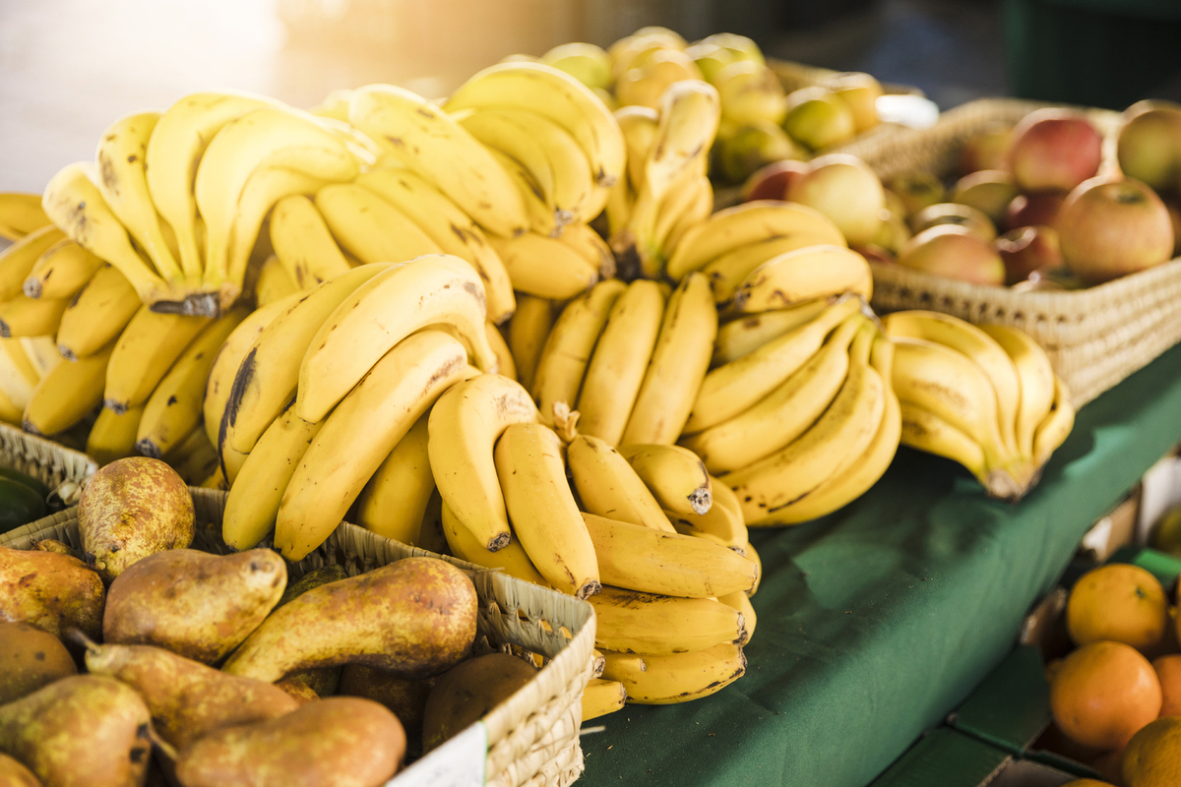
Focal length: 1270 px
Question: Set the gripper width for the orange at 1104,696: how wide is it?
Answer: About 71 mm, judging by the image.

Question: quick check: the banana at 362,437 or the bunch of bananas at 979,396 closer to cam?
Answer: The banana, by the look of it.

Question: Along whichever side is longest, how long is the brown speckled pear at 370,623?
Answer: I'd guess 122 mm.

